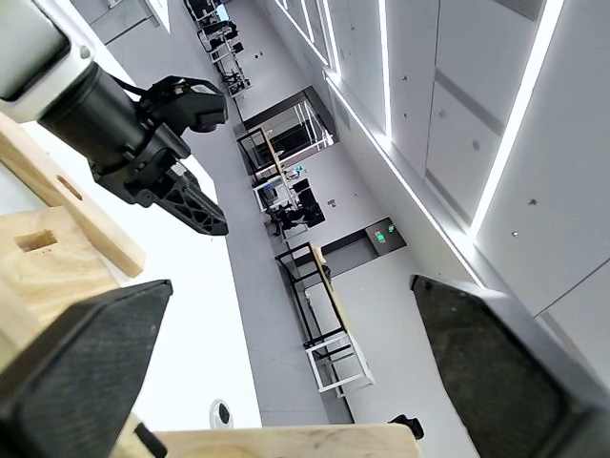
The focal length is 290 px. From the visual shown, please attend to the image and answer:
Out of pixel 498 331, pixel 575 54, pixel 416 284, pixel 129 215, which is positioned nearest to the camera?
pixel 498 331

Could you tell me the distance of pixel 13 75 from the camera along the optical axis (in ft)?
0.533

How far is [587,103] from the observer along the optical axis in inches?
62.21

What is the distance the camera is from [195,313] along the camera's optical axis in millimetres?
439

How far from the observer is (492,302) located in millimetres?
65

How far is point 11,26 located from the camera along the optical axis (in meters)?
0.149

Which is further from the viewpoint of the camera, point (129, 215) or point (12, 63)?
point (129, 215)

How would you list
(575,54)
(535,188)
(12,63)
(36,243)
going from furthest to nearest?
(535,188)
(575,54)
(36,243)
(12,63)

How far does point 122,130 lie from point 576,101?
2.361 m

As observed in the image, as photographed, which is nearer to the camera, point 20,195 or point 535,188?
point 20,195

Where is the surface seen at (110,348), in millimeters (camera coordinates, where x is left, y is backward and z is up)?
(44, -67, -21)

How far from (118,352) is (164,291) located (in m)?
0.024

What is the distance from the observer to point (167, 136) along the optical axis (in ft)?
0.750

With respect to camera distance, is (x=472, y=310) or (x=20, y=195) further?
(x=20, y=195)

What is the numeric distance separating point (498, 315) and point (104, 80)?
10.10 inches

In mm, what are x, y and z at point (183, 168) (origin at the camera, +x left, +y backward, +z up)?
(101, -252, 76)

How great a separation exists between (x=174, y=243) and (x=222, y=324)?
0.517 feet

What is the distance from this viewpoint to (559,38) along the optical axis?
1557 millimetres

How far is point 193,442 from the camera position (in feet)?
0.662

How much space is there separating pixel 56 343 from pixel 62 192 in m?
0.295

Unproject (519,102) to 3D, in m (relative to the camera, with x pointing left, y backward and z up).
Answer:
(-1.483, -1.941, 1.027)

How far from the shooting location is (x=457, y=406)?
7.4 cm

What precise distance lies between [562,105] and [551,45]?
343 millimetres
